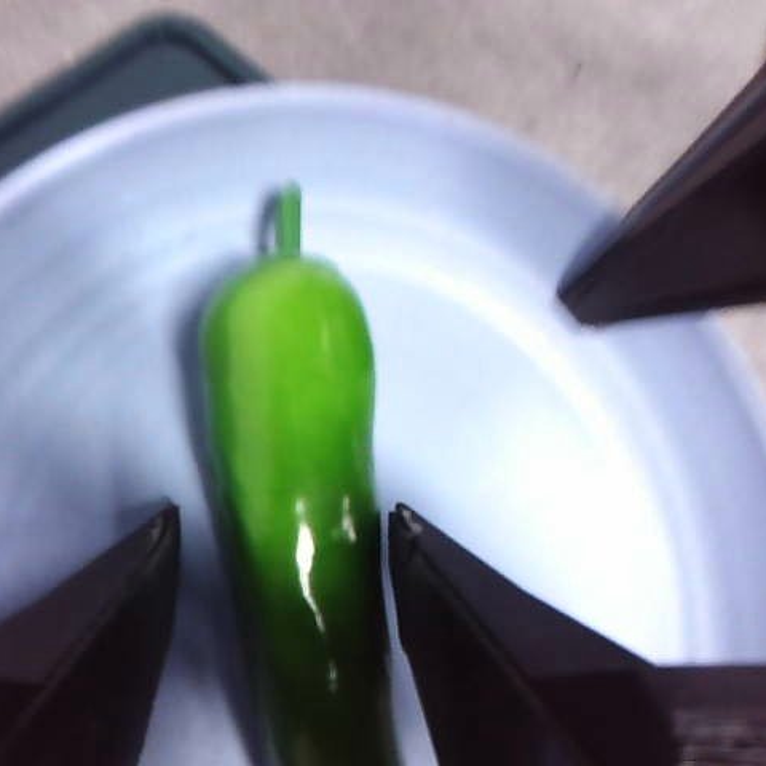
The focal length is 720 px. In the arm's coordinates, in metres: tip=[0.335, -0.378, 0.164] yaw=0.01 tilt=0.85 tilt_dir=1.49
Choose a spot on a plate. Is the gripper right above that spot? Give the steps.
Plate: at (530, 449)
Where the gripper would land: (285, 530)
Error right in the picture ≈ 0.063 m
Error up in the picture ≈ 0.030 m
Picture right, in the arm's axes = (cos(yaw), sin(yaw)) = (cos(0.01), sin(0.01)) = (1.000, 0.010)
Picture up, in the arm's axes = (-sin(yaw), cos(yaw)) = (-0.010, 1.000)
Move = error right · picture right + error up · picture up = 0.063 · (1.000, 0.010) + 0.030 · (-0.010, 1.000) = (0.063, 0.031) m
Target = tip + move = (0.335, -0.378) + (0.063, 0.031) = (0.398, -0.347) m
Distance to move = √(0.063² + 0.031²) = 0.070 m
Lined up (within 0.02 m)? 0.070 ≥ 0.02, so no
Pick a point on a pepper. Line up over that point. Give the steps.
Pepper: at (291, 415)
Where the gripper would land: (285, 530)
Error right in the picture ≈ -0.001 m
Error up in the picture ≈ 0.015 m
Picture right, in the arm's axes = (cos(yaw), sin(yaw)) = (cos(0.01), sin(0.01)) = (1.000, 0.010)
Picture up, in the arm's axes = (-sin(yaw), cos(yaw)) = (-0.010, 1.000)
Move = error right · picture right + error up · picture up = -0.001 · (1.000, 0.010) + 0.015 · (-0.010, 1.000) = (-0.001, 0.015) m
Target = tip + move = (0.335, -0.378) + (-0.001, 0.015) = (0.334, -0.363) m
Distance to move = √((-0.001)² + 0.015²) = 0.015 m
Already lined up (within 0.02 m)? 0.015 < 0.02, so yes
